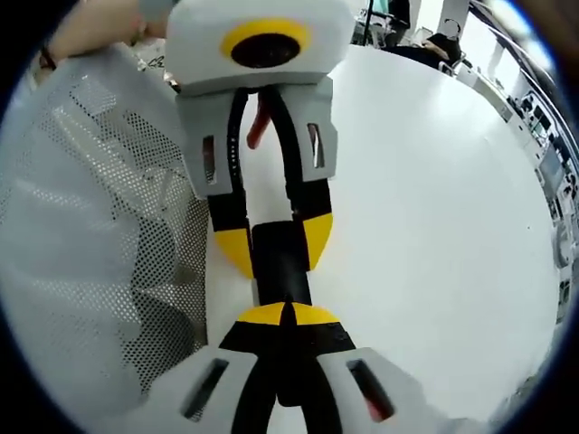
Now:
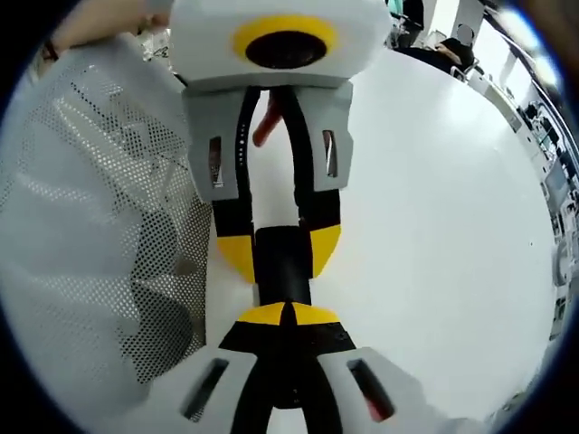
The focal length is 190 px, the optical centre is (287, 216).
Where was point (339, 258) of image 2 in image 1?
[335, 252]
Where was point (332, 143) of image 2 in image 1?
[318, 136]
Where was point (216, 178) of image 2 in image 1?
[211, 175]
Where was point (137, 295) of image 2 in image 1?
[137, 298]
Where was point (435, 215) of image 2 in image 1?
[428, 206]
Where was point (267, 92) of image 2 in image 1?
[255, 96]
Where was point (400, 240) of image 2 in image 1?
[394, 231]
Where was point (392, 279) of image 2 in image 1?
[389, 271]
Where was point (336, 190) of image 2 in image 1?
[324, 179]
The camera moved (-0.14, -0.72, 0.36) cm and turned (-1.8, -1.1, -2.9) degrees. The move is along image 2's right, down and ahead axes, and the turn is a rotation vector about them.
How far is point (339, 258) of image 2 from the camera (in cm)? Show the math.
Match in image 1: (335, 252)
Lens distortion: small
Without the rotation = (335, 252) rotated by (1.8, 1.1, 2.9) degrees = (337, 248)
Shift in y = 248 − 258 = -10 px
Pixels from centre = 248 − 216 = 32 px
Depth = (focal length × move down − pixels from centre × move ahead) ÷ shift = (190 × (-0.72) − 32 × 0.36) ÷ (-10) = (-136.8 − 11.52) ÷ (-10) = -148.32 ÷ (-10) = 14.8 cm
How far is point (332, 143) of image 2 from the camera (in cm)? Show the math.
Match in image 1: (318, 136)
Lens distortion: too large to triangulate
Depth by eye ≈ 10.0 cm
